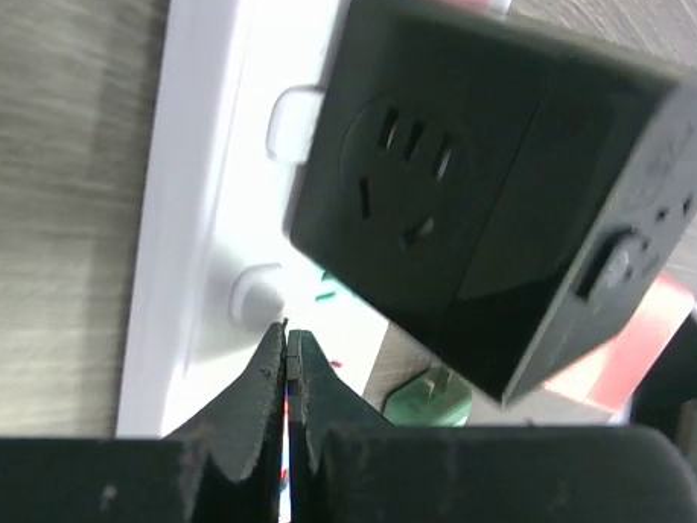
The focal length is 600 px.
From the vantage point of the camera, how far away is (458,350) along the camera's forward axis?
0.108 meters

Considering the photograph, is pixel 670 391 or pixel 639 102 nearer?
pixel 639 102

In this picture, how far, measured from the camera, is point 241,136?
0.378 ft

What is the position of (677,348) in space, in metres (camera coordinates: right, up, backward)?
(0.153, -0.041, -0.289)

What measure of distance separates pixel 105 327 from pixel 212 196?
6.0 cm

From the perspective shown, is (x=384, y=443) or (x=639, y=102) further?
(x=639, y=102)

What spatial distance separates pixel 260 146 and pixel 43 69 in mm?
45

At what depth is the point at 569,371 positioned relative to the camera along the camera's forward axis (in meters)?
0.242

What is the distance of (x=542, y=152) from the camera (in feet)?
0.301

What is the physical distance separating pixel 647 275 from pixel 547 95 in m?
0.055

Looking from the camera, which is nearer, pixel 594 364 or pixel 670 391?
pixel 594 364

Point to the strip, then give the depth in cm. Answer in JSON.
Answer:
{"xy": [195, 198], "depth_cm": 11.9}

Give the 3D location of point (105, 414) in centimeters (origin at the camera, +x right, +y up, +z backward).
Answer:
(-7.1, -4.5, -17.0)

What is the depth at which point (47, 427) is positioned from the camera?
0.158 metres

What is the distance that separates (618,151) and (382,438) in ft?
0.217

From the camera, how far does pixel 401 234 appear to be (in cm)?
11.3

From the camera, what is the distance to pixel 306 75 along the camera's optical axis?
11.9 cm

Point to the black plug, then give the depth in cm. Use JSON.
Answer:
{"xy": [499, 181], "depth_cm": 9.7}

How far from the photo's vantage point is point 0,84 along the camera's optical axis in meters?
0.107
